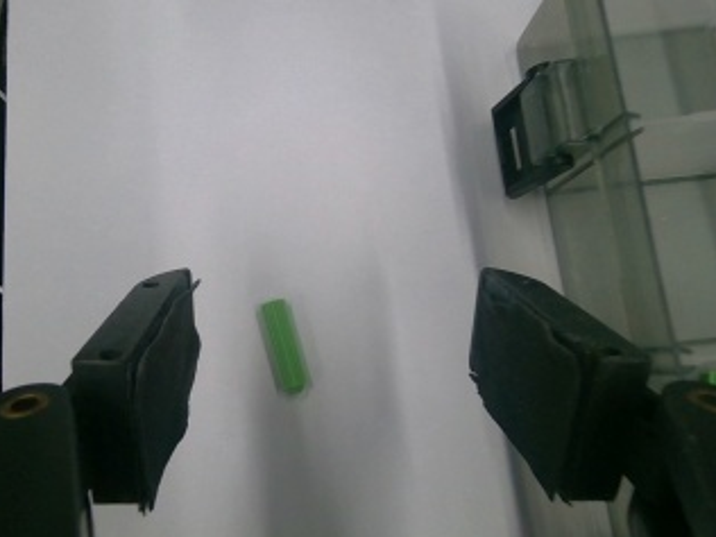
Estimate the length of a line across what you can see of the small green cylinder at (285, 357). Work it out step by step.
Physical size ~ 2.5 cm
Edge pixels: (270, 300), (295, 392)
Apparent size = sqrt((295 - 270)**2 + (392 - 300)**2) = 95 px
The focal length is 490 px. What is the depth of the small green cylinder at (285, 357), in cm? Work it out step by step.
Distance = focal length * physical size / apparent size = 490 * 2.5 / 95 = 12.9 cm
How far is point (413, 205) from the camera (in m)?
0.14
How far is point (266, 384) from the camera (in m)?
0.14
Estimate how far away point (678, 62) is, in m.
0.15
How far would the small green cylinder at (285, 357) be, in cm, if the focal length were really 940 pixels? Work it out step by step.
Distance = focal length * physical size / apparent size = 940 * 2.5 / 95 = 24.7 cm
